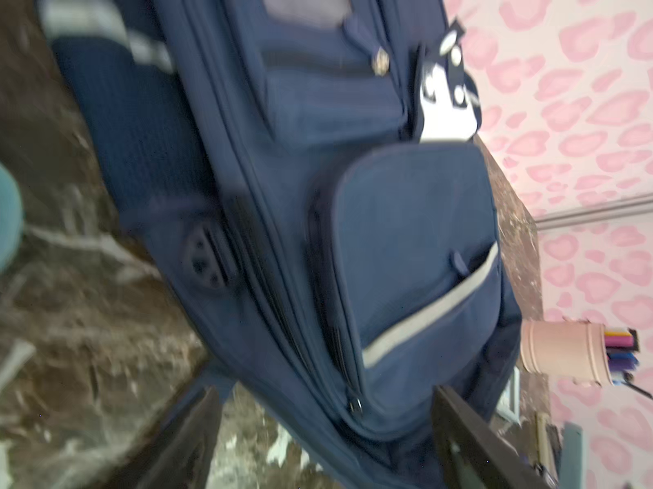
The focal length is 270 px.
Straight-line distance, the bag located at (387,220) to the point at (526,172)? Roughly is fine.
Approximately 26 inches.
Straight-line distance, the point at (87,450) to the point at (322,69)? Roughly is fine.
Approximately 9 inches.
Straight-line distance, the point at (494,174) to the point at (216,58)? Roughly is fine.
Approximately 24 inches.
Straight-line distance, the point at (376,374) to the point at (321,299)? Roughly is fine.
Approximately 2 inches.
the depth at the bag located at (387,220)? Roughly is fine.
7 inches, roughly.
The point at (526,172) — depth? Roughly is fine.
Looks like 26 inches.
